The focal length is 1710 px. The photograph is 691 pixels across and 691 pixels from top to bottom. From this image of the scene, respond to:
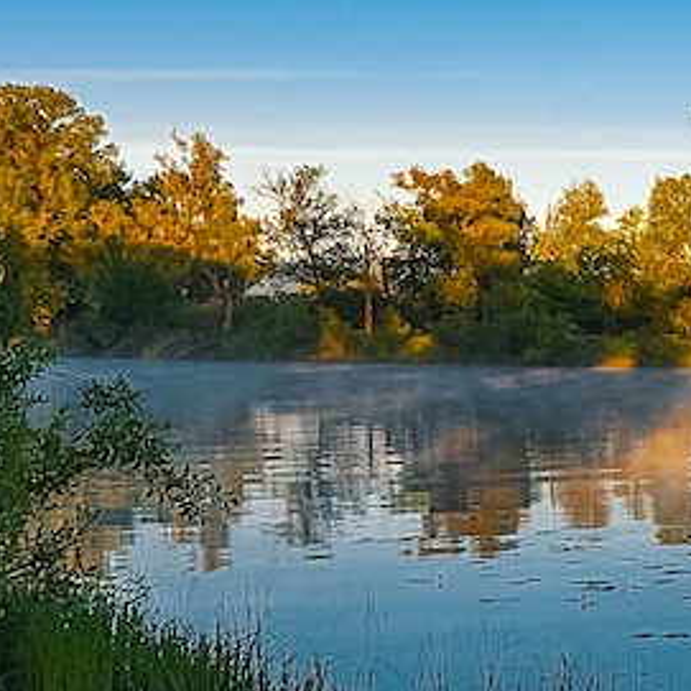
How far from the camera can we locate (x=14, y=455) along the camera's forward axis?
12676 mm

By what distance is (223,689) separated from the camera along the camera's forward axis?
526 inches

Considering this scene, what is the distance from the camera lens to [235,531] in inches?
1043

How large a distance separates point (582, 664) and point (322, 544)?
959cm

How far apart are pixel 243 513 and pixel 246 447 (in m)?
15.5

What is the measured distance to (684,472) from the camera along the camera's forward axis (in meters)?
34.4

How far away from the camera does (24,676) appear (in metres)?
12.6

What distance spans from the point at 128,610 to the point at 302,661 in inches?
81.0

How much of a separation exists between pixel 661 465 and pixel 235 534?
511 inches

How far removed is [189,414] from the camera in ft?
199

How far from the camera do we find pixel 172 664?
13.3m

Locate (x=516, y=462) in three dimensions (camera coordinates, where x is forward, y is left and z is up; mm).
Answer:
(37784, -3798, -2613)

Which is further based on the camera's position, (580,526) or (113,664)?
(580,526)

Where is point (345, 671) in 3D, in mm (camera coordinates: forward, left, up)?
(15759, -3, -3011)

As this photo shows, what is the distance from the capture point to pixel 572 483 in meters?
32.8

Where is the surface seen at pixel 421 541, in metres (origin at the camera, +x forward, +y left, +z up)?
(24.95, -1.12, -2.88)

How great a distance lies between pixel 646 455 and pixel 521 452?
3.28 metres

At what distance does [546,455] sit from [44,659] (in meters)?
28.0

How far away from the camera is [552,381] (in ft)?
257
